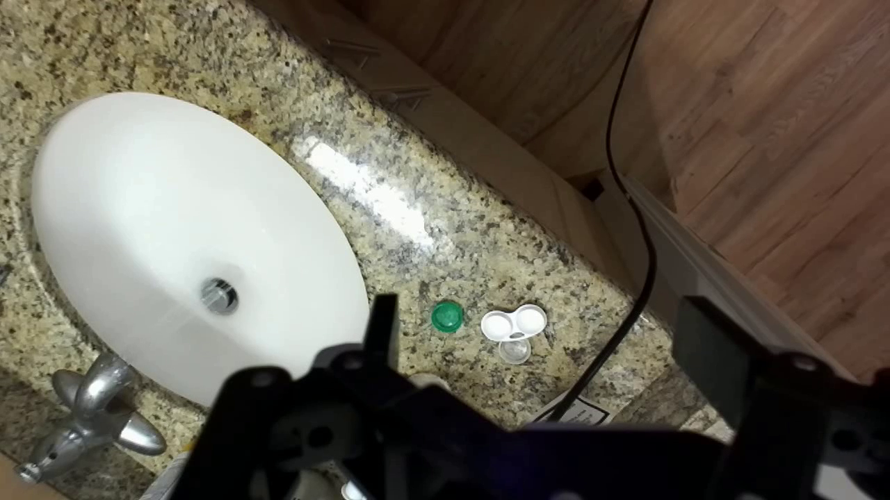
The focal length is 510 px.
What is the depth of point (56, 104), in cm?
50.9
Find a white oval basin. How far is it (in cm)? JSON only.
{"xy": [174, 181], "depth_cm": 51.9}
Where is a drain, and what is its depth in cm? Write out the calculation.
Position in the image: (220, 295)
Edge pixels: (201, 296), (237, 296)
Apparent size = 237 − 201 = 36 px
Actual size ≈ 3.9 cm
Distance from the camera = focal length × actual size ÷ apparent size = 510 × 3.9 ÷ 36 = 55.2 cm
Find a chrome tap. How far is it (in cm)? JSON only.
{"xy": [96, 410], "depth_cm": 56.4}
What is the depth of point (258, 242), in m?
0.52
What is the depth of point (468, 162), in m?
0.48
